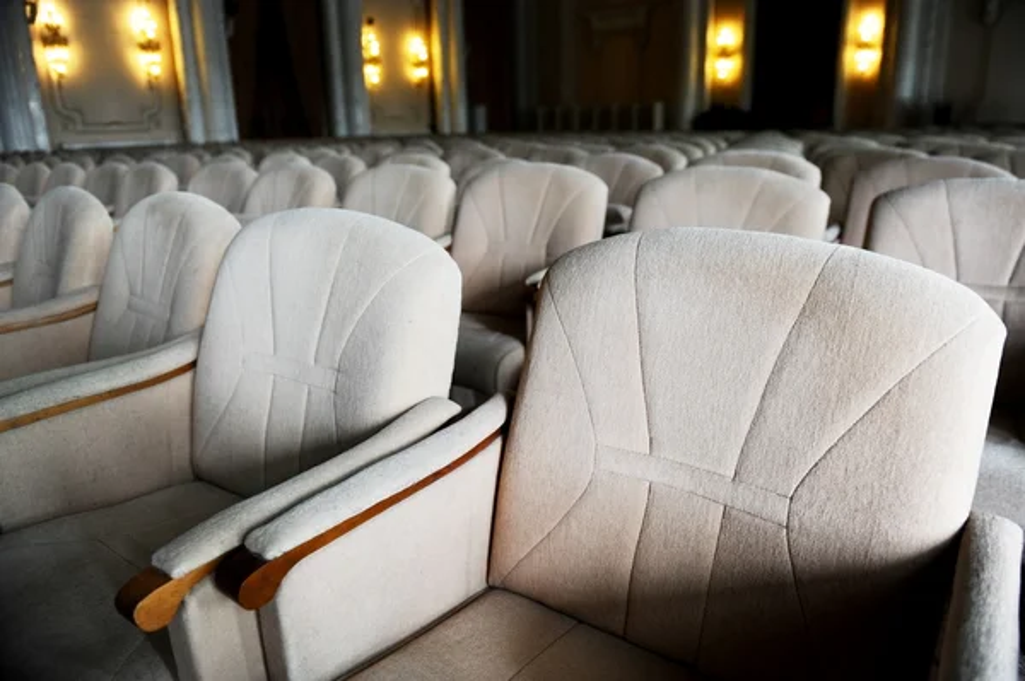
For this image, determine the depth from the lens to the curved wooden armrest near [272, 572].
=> 106.8 cm
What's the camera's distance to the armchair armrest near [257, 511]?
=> 112.6 cm
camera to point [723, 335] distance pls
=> 111.6 cm
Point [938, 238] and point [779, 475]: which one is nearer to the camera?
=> Point [779, 475]
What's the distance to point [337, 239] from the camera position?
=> 140.6 cm
